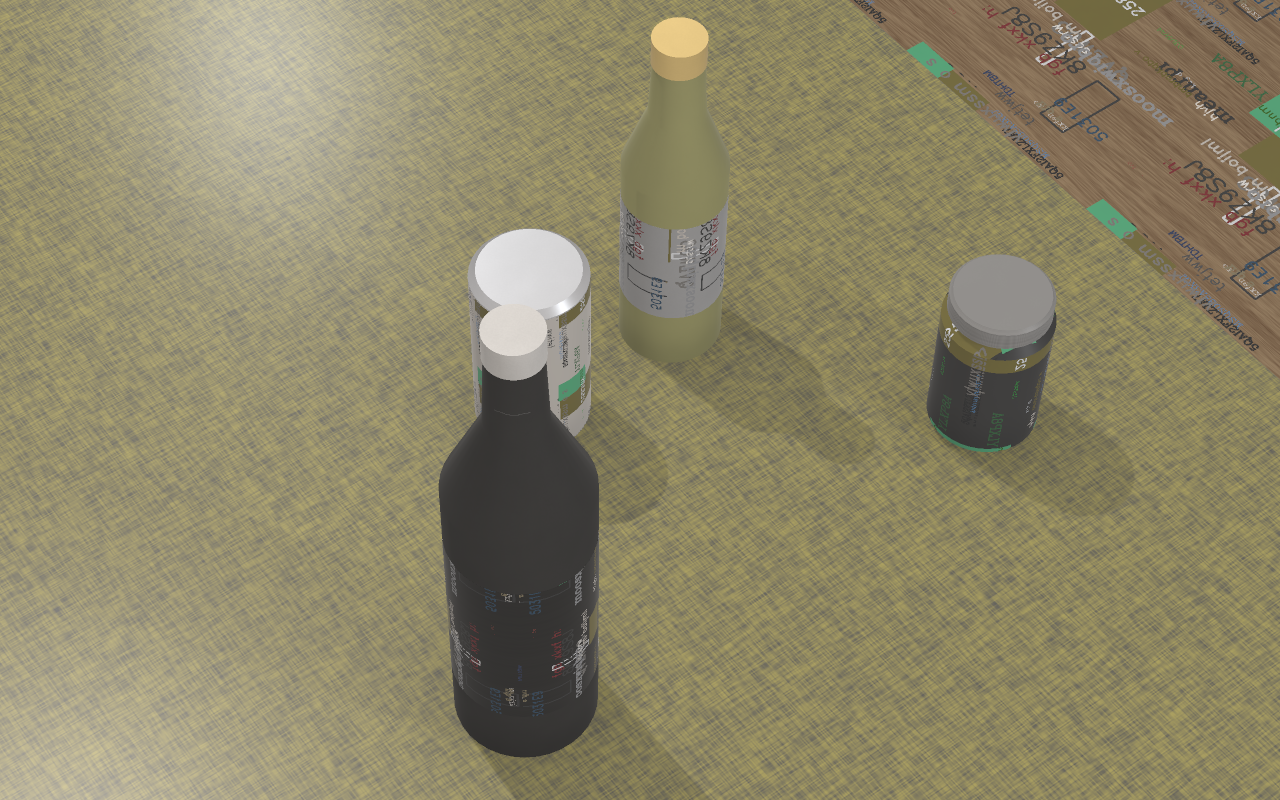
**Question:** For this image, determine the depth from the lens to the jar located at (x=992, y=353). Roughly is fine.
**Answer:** ~1.5 m

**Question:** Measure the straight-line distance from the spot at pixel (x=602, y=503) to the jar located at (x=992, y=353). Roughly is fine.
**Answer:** ~0.2 m

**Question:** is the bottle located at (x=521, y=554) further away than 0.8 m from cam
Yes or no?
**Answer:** yes

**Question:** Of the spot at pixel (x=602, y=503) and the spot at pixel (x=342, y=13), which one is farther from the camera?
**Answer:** the spot at pixel (x=342, y=13)

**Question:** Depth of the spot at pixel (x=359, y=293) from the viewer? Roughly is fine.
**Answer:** ~1.6 m

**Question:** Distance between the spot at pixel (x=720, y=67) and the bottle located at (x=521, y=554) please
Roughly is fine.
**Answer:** ~0.5 m

